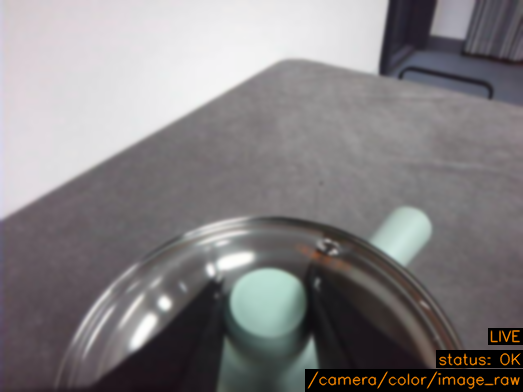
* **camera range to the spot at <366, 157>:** 53.5cm
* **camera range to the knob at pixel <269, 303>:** 12.1cm
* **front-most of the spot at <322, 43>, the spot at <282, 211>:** the spot at <282, 211>
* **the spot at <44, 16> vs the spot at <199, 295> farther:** the spot at <44, 16>
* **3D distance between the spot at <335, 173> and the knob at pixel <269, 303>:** 40.5cm
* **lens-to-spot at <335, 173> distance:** 50.9cm
